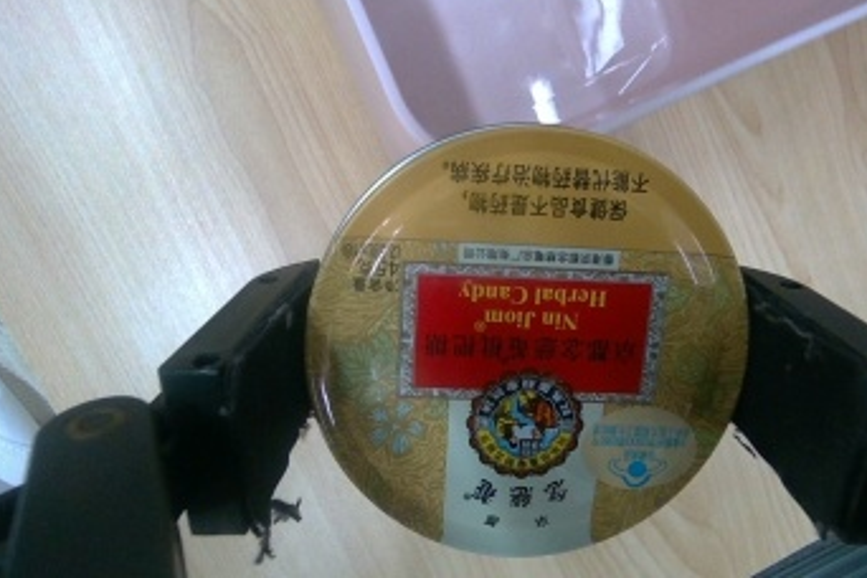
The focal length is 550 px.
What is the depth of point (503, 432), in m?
0.08
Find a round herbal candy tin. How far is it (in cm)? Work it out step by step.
Location: (528, 313)
Opposite edges: (308, 340), (744, 340)
Apparent size = 744 - 308 = 436 px
Real size ≈ 6.6 cm
Depth = focal length × real size / apparent size = 550 × 6.6 / 436 = 8.3 cm
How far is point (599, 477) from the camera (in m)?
0.08
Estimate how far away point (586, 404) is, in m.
0.08
